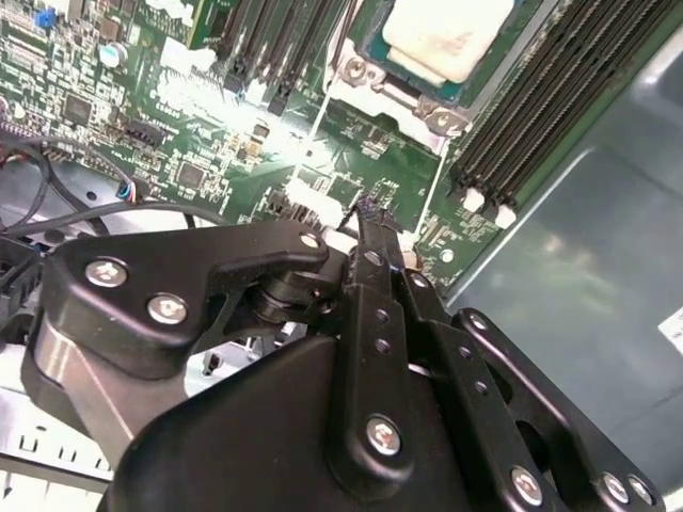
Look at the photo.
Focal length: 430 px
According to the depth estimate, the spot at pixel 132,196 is 0.204 m from the camera.
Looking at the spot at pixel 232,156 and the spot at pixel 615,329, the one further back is the spot at pixel 232,156.
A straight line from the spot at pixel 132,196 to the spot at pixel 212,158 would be 0.043 m long.
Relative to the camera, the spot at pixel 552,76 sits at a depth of 0.188 m.
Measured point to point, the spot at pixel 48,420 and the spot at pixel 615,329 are 0.252 m apart.
